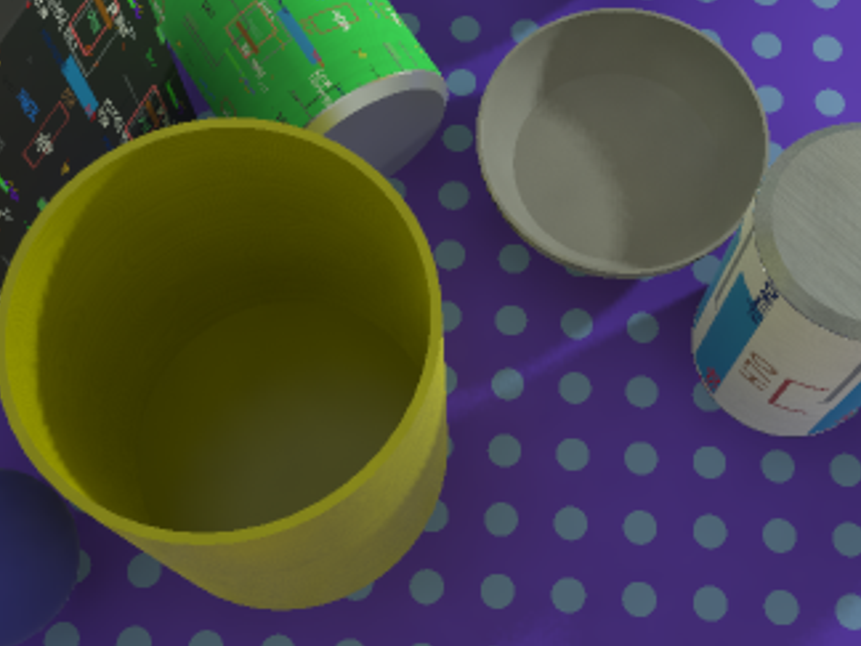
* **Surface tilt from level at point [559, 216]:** 0°
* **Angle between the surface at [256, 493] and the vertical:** 90°
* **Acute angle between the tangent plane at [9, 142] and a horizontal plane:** 90°
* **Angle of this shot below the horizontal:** 72°
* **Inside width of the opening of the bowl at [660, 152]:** 10 centimeters
